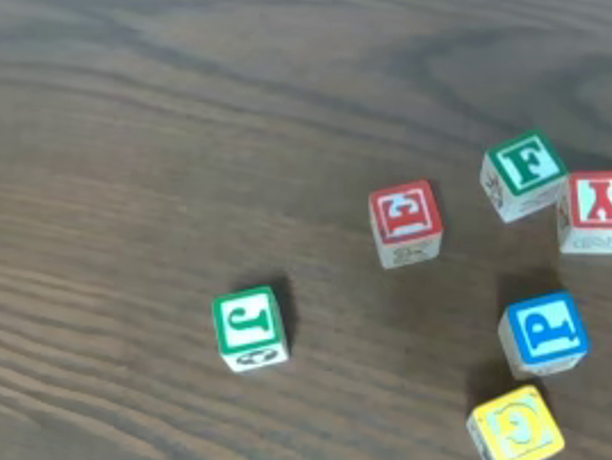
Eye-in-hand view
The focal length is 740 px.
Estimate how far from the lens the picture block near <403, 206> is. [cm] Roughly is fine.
The picture block near <403, 206> sits about 36 cm away.
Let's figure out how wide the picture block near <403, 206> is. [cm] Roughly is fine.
Around 3 cm, I'd say.
